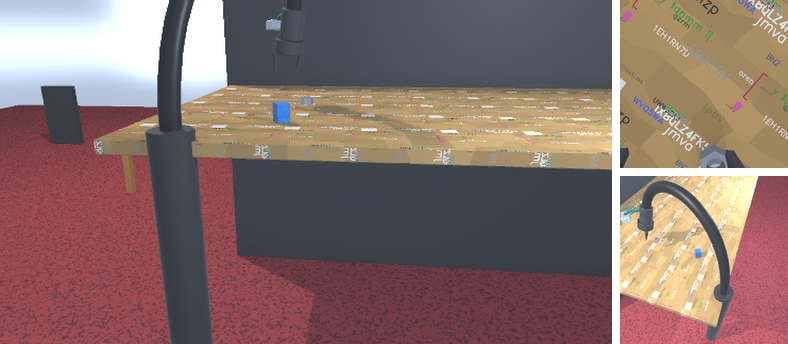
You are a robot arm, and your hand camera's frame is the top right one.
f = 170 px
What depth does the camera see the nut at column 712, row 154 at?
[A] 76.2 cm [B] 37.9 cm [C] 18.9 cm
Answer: [C] 18.9 cm
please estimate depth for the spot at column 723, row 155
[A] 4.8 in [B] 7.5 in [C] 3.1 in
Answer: [B] 7.5 in
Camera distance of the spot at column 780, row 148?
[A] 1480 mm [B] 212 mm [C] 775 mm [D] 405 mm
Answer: [B] 212 mm
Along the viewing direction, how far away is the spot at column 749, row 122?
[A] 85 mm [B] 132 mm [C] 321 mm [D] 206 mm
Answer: [D] 206 mm
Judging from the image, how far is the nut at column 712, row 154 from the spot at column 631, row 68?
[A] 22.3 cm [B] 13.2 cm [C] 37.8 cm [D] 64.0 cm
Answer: [B] 13.2 cm
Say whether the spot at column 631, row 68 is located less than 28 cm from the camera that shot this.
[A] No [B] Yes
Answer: [B] Yes
